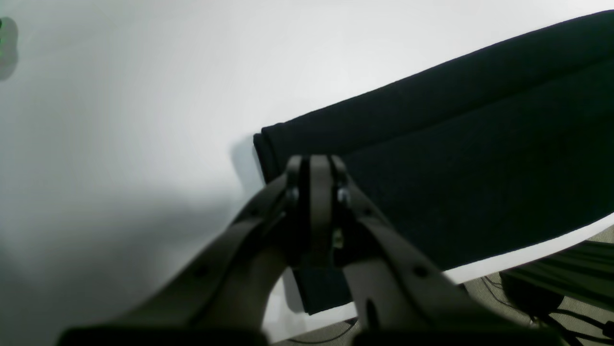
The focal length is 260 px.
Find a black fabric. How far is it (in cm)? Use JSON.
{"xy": [474, 145], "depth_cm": 21.6}
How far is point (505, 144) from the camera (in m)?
0.21
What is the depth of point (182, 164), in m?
0.23
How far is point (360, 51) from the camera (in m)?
0.23
